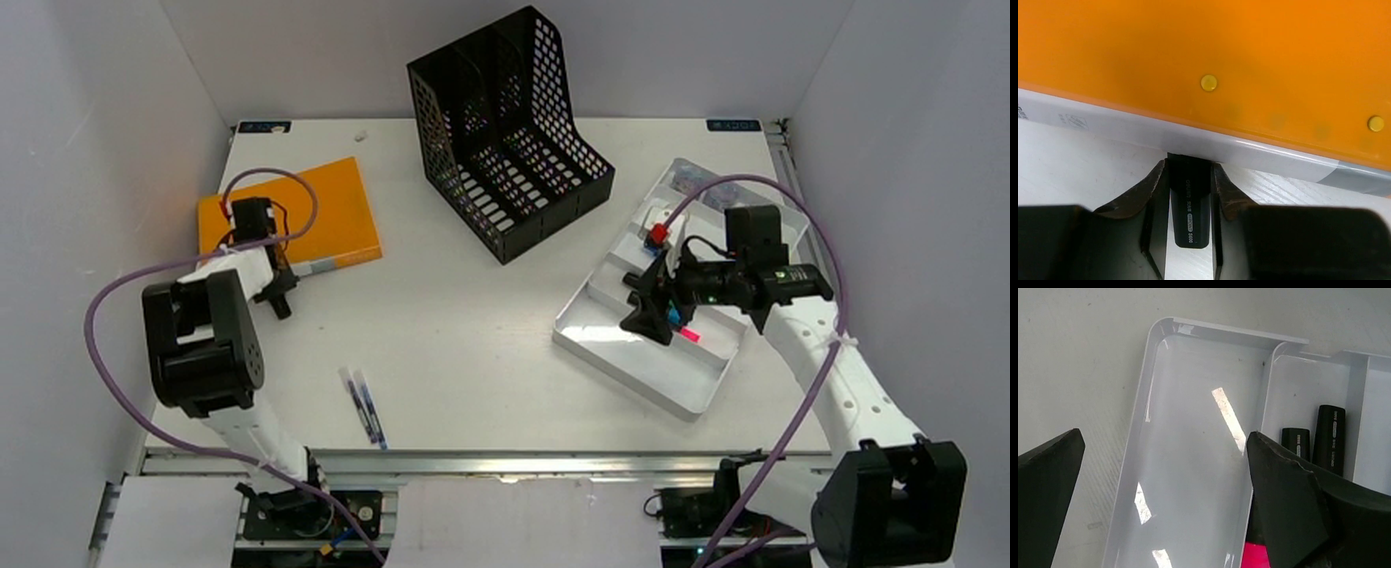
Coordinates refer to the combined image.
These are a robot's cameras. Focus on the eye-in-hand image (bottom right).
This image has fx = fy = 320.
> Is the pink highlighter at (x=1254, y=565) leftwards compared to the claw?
no
